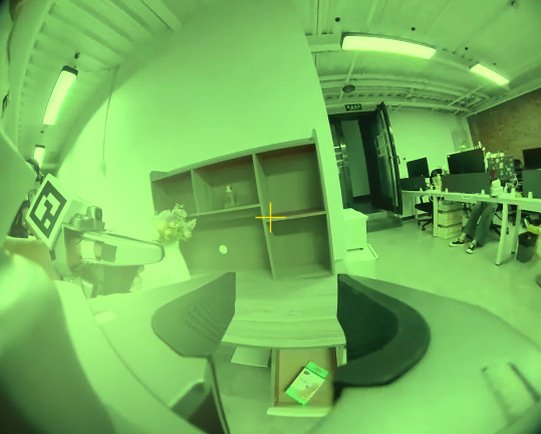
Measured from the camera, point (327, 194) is 65.7 centimeters away.
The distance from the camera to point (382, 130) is 228.9 centimeters.
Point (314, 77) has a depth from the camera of 55.9 centimeters.
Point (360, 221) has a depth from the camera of 103.1 centimeters.
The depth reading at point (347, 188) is 322.2 centimeters.
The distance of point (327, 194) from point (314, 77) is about 60.5 centimeters.
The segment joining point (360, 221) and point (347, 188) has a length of 255.9 centimeters.
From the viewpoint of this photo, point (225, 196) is 68.5 centimeters away.
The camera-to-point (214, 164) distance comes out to 63.3 centimeters.
